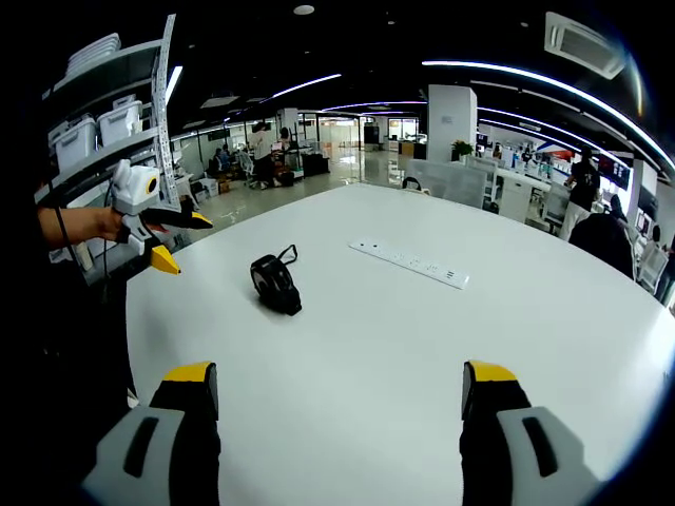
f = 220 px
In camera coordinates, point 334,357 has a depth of 28.9 centimetres.
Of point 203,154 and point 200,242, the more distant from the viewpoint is point 203,154.
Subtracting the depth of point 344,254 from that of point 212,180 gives 355.8 centimetres.
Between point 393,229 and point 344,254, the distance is 20.1 centimetres.
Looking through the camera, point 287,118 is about 506.5 centimetres away.
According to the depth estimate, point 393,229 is 64.2 centimetres from the camera.
